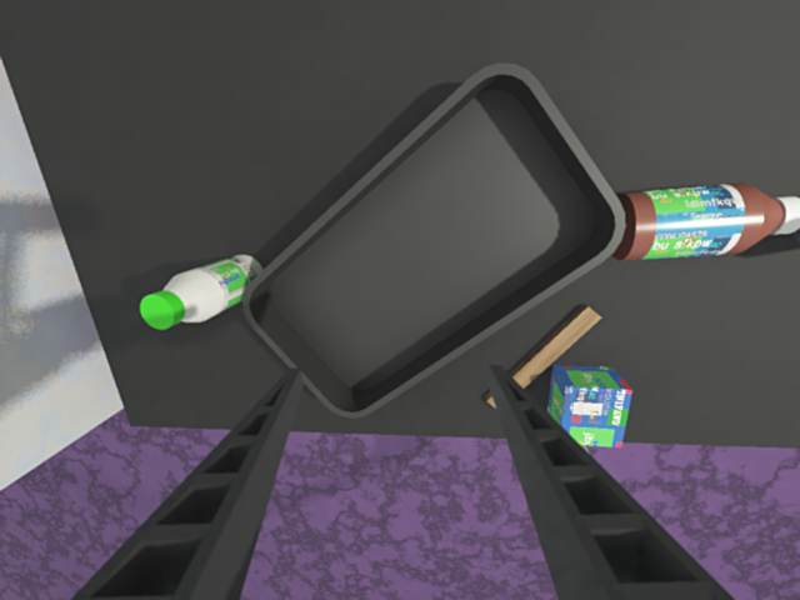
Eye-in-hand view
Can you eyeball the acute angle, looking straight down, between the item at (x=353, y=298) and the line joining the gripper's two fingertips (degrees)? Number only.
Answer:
39
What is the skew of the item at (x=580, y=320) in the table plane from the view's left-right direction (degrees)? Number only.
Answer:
53
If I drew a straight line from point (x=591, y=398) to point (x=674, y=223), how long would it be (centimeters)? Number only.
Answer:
17.5
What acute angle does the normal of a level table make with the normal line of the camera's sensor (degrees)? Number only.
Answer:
19
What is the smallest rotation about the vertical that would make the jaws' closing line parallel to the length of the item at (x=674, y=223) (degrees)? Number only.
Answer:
5
